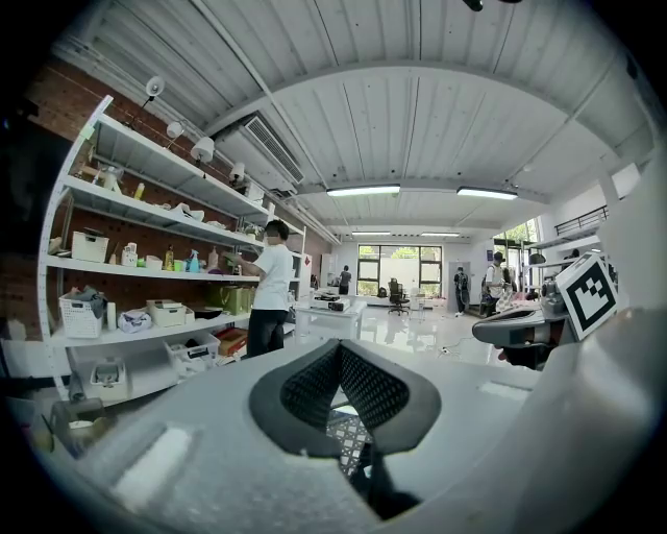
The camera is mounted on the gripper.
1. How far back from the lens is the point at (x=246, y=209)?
67.7 inches
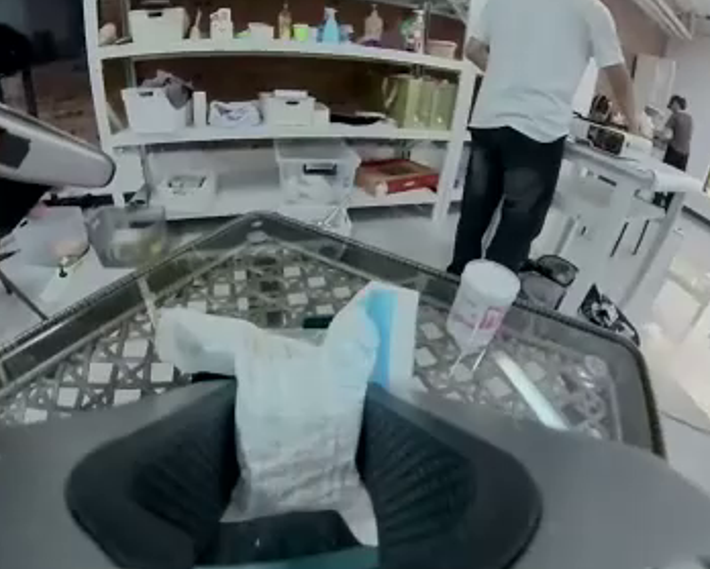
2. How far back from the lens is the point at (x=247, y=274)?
15.6 inches
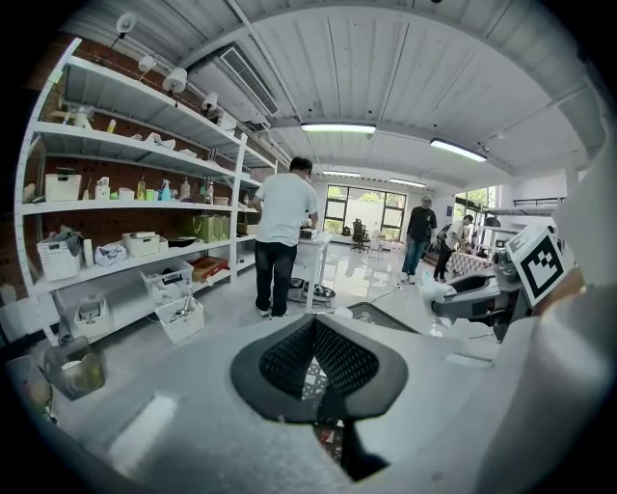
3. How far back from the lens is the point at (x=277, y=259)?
46.2 inches
